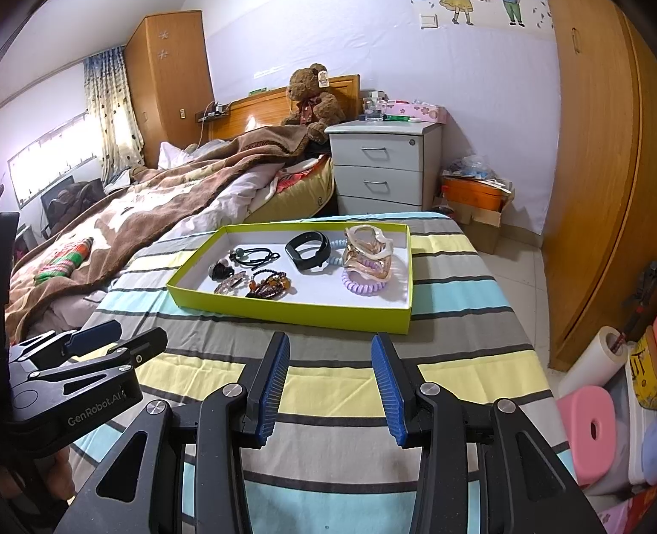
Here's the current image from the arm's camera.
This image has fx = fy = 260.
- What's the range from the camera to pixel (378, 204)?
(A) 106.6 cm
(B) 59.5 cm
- (A)
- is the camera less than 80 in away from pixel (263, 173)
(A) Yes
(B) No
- (A)
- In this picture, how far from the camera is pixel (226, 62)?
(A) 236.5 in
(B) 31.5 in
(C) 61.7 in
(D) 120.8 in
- (C)
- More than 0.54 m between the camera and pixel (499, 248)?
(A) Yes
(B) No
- (A)
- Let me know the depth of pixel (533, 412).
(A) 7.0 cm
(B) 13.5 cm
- (B)
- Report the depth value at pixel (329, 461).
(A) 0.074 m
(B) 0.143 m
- (B)
